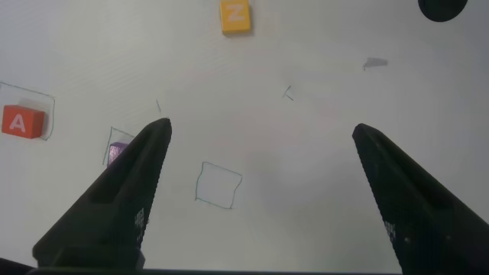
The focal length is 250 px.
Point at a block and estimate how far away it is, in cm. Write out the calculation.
Position in the image: (23, 121)
Opposite edges: (19, 136), (25, 108)
Apparent size = sqrt((25 - 19)^2 + (136 - 108)^2) = 29 px
True size ≈ 3.1 cm
Distance = focal length * true size / apparent size = 250 * 3.1 / 29 = 26.7 cm
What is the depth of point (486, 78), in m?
0.294
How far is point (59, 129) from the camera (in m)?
0.277
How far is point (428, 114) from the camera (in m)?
0.298
